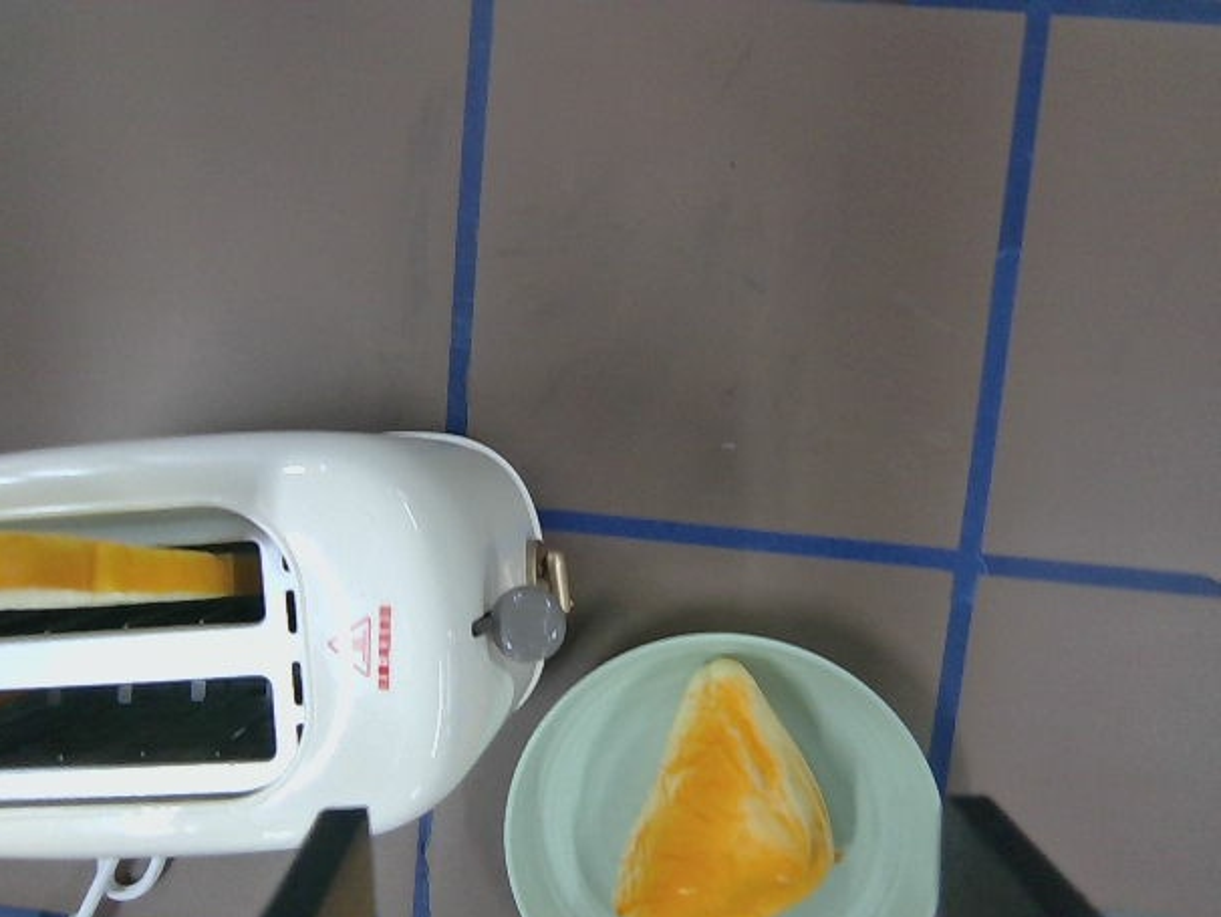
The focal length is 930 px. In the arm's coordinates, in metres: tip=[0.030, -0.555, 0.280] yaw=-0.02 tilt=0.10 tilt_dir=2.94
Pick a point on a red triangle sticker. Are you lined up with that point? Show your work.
Red triangle sticker: pixel (377, 645)
Going straight down, the gripper lands at: (667, 562)
Offset right in the picture ~ -0.084 m
Offset up in the picture ~ 0.002 m
Picture right, in the arm's axes = (cos(yaw), sin(yaw)) = (cos(-0.02), sin(-0.02)) = (1.000, -0.020)
Picture up, in the arm's axes = (-sin(yaw), cos(yaw)) = (0.020, 1.000)
Move = offset right * picture right + offset up * picture up = -0.084 * (1.000, -0.020) + 0.002 * (0.020, 1.000) = (-0.084, 0.004) m
New position = tip + move = (0.030, -0.555) + (-0.084, 0.004) = (-0.054, -0.551) m
Length of the move = sqrt((-0.084)**2 + 0.004**2) = 0.084 m
Lined up (within 0.02 m)? 0.084 >= 0.02, so no
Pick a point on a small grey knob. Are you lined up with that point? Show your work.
Small grey knob: pixel (526, 625)
Going straight down, the gripper lands at: (667, 562)
Offset right in the picture ~ -0.043 m
Offset up in the picture ~ 0.003 m
Picture right, in the arm's axes = (cos(yaw), sin(yaw)) = (cos(-0.02), sin(-0.02)) = (1.000, -0.020)
Picture up, in the arm's axes = (-sin(yaw), cos(yaw)) = (0.020, 1.000)
Move = offset right * picture right + offset up * picture up = -0.043 * (1.000, -0.020) + 0.003 * (0.020, 1.000) = (-0.043, 0.004) m
New position = tip + move = (0.030, -0.555) + (-0.043, 0.004) = (-0.013, -0.551) m
Length of the move = sqrt((-0.043)**2 + 0.004**2) = 0.043 m
Lined up (within 0.02 m)? 0.043 >= 0.02, so no
